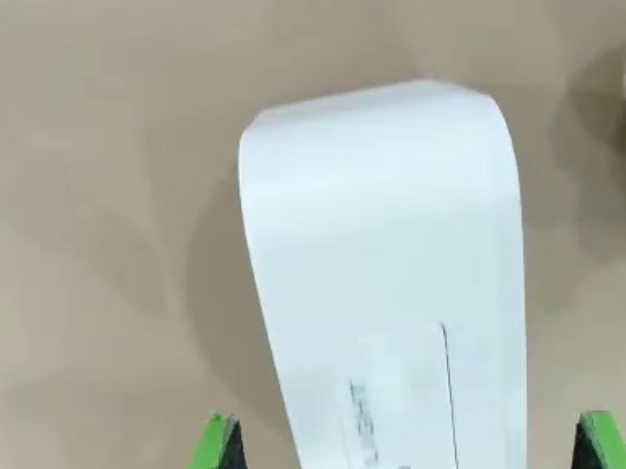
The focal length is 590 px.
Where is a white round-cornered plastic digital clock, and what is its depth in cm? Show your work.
Location: (385, 339)
Edges: (278, 373), (525, 338)
Size in the image = √((525 - 278)² + (373 - 338)²) = 249 px
Physical size ≈ 4.5 cm
Distance from the camera = focal length × physical size / size in the image = 590 × 4.5 / 249 = 10.7 cm
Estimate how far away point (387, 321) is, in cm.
10.0
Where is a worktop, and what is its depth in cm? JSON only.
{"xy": [61, 192], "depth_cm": 15.5}
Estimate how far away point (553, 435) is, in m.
0.210
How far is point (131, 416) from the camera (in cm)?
18.4
